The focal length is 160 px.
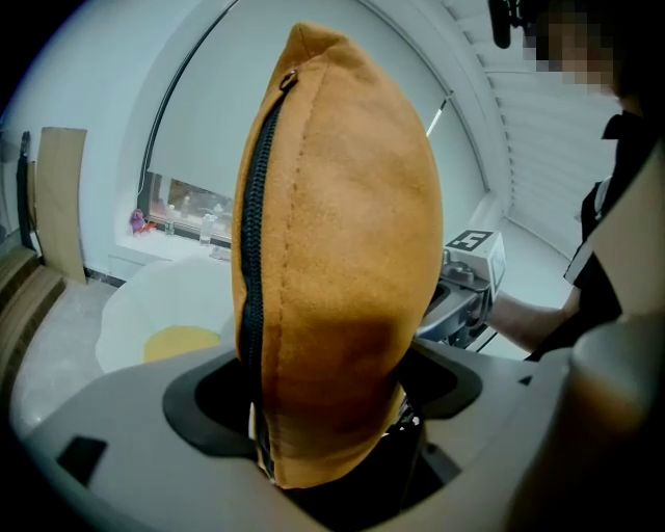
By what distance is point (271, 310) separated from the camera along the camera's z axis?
5.4cm

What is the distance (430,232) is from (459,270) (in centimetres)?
14.2

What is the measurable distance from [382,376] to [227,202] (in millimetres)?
1504

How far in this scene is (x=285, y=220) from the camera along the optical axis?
51mm

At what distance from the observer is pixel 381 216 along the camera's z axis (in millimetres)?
56

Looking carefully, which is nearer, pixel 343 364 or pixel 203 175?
pixel 343 364

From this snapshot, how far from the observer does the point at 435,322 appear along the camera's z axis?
0.377ft

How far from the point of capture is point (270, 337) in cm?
5.5

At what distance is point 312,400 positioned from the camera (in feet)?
0.210

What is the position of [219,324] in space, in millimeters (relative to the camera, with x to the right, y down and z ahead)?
(-636, 331, 741)

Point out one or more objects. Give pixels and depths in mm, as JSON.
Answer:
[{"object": "black zipper", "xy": [256, 260], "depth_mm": 52}]

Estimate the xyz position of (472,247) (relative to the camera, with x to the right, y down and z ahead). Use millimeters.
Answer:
(167, -22, 152)

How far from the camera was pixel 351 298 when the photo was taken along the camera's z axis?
0.058 m

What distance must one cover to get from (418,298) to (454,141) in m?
2.084

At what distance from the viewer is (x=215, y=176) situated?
0.760m

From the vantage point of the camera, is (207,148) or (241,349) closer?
(241,349)

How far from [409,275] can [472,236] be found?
192mm

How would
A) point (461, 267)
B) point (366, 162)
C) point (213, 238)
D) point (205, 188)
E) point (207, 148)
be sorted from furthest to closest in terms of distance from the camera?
point (213, 238) → point (205, 188) → point (207, 148) → point (461, 267) → point (366, 162)
